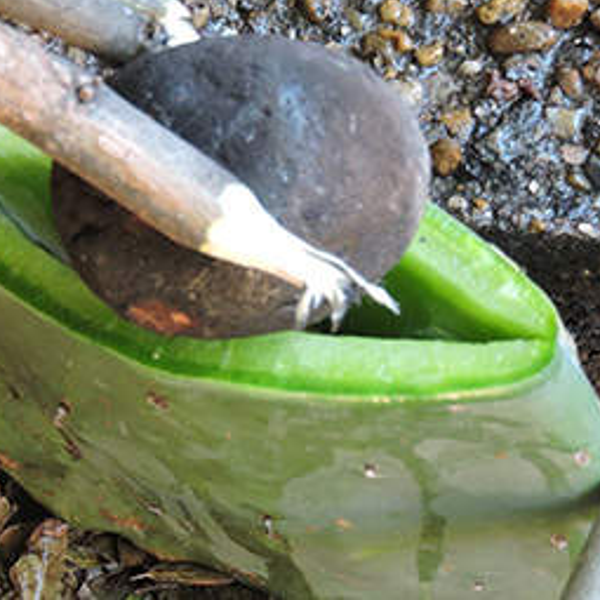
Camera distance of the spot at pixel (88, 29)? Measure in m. About 0.284 m.
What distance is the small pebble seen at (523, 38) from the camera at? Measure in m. Around 0.338 m.
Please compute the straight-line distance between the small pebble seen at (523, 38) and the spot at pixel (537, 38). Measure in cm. Approximately 0.2 cm.
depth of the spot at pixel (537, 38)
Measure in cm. The spot at pixel (537, 38) sits about 33.8 cm away.
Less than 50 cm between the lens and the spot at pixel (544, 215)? yes
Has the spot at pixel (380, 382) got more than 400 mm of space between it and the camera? no
